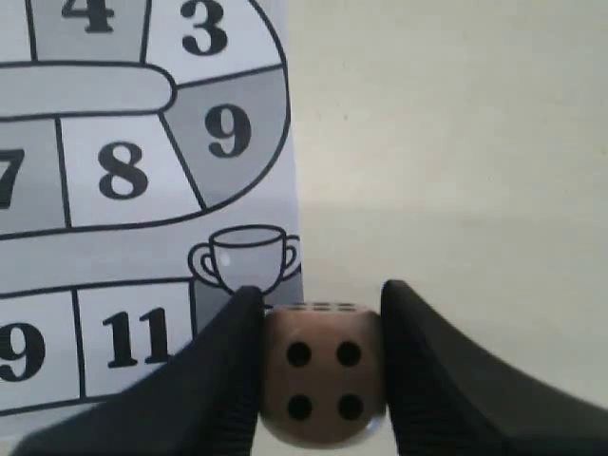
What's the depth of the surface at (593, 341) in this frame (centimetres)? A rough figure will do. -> 23
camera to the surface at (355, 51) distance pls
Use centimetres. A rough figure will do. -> 21
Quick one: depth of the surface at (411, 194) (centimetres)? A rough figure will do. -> 22
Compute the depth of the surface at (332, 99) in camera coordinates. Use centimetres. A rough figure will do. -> 21
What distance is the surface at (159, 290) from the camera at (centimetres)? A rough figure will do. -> 20
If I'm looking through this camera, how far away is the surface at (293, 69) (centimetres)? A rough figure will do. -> 20
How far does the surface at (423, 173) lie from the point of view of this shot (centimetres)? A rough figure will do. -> 22
